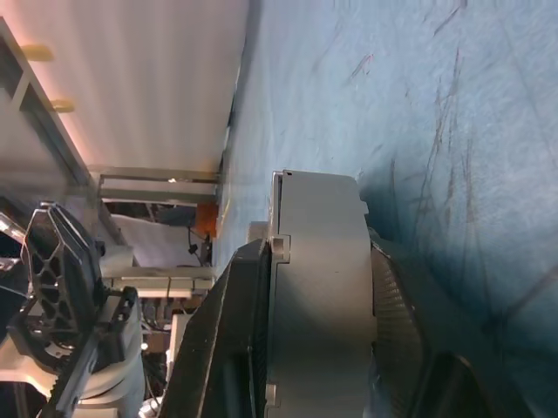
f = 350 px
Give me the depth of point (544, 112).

75 millimeters.

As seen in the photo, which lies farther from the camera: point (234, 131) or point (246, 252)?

Point (234, 131).

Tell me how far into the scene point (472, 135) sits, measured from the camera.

94 millimeters.

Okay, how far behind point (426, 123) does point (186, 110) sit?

731 millimeters.

